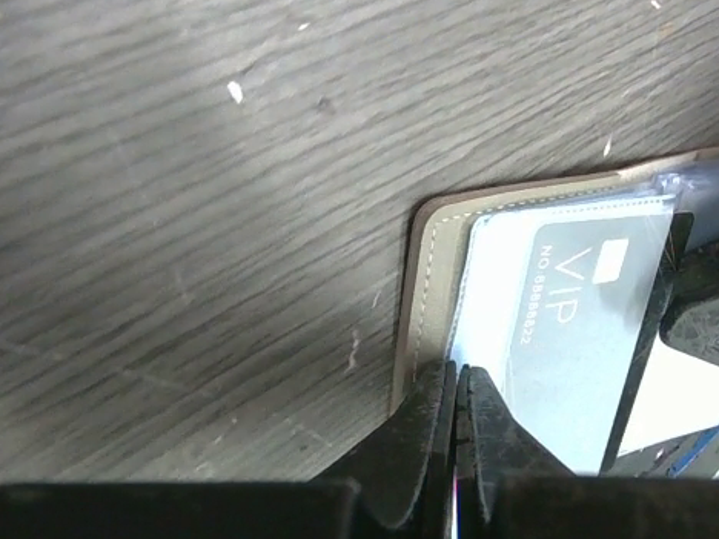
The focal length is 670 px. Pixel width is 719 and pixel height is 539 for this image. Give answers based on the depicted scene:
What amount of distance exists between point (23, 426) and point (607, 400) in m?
0.15

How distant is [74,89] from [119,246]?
0.071ft

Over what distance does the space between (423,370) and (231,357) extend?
45mm

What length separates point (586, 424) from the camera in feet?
0.61

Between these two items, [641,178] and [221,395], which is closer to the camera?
[221,395]

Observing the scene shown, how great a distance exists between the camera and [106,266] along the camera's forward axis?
9.8 cm

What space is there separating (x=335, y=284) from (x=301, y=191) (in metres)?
0.02

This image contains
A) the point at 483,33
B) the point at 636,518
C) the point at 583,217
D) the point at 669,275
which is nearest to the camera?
the point at 636,518

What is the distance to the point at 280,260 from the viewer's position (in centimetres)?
11.4

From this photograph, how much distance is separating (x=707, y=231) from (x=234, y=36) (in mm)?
139

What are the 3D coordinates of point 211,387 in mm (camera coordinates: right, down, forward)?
(-25, 20, 117)

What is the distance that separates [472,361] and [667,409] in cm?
10.4

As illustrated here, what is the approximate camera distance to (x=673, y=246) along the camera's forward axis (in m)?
0.17

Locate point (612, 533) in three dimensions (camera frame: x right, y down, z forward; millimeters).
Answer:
(12, 13, 30)

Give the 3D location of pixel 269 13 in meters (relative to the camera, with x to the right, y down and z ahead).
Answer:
(-0.012, -0.035, 0.095)

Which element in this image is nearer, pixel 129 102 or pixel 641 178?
pixel 129 102

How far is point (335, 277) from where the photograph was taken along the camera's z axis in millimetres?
122

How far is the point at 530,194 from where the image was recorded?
0.459 feet

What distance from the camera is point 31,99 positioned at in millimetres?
84

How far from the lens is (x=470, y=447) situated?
0.302 feet

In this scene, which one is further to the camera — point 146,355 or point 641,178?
point 641,178

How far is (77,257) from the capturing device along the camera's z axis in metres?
0.10

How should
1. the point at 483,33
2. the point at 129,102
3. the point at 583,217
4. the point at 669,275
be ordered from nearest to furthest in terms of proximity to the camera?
the point at 129,102, the point at 483,33, the point at 583,217, the point at 669,275
